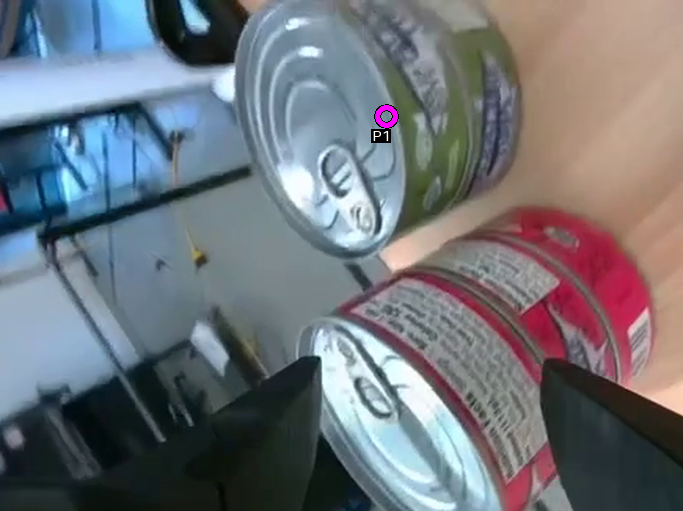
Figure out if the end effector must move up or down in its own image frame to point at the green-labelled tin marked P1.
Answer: Up.
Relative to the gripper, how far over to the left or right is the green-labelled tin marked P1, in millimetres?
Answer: 11 millimeters to the left.
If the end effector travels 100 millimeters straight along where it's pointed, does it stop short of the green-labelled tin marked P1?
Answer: Nope.
